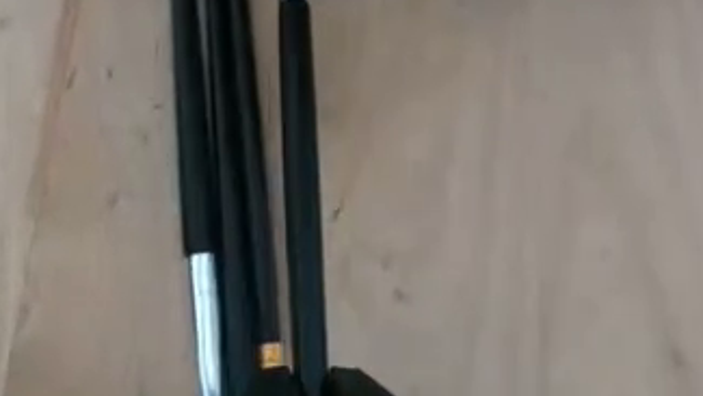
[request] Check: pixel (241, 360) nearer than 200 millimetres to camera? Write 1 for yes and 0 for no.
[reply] 1
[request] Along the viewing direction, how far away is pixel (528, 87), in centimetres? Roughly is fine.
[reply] Maybe 15 centimetres.
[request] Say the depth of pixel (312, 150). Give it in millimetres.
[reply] 136 millimetres or so.
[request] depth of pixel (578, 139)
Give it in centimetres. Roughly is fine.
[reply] Depth: 15 centimetres.
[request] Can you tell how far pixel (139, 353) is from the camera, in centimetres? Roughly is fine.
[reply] I'd say 12 centimetres.
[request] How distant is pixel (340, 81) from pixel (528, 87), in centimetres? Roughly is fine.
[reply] 4 centimetres
